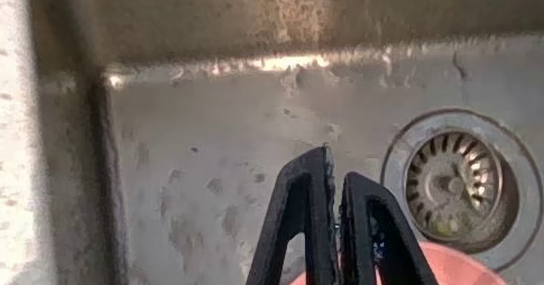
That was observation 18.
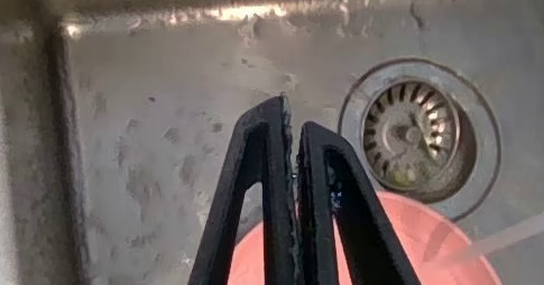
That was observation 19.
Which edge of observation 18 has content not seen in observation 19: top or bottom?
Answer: top
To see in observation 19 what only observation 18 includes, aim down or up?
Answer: up
